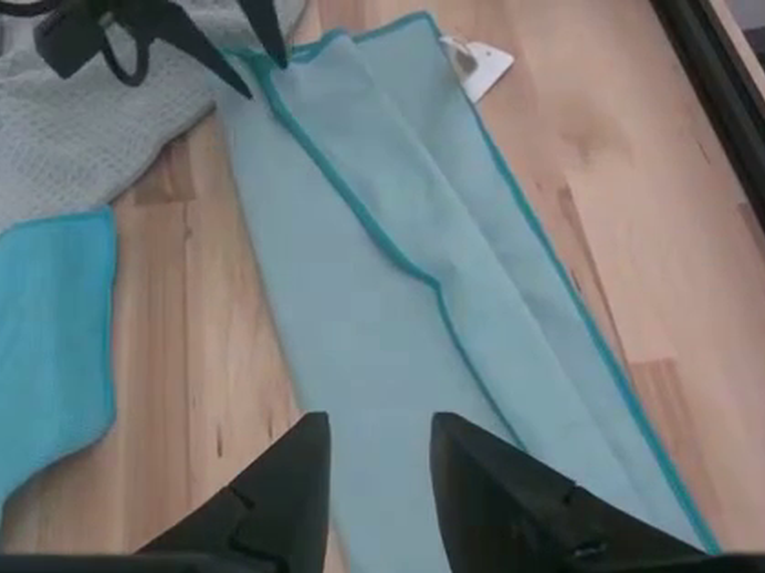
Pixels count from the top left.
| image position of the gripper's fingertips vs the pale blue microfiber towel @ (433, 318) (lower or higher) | Lower |
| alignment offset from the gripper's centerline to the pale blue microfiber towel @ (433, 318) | Right by 0.048 m, down by 0.050 m |
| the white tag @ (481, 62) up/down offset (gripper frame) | Up by 0.086 m |
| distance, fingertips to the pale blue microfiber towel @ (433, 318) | 0.218 m |
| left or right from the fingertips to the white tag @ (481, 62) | Right |
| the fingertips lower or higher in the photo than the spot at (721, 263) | Lower |
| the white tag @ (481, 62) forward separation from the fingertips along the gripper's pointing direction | 0.331 m |
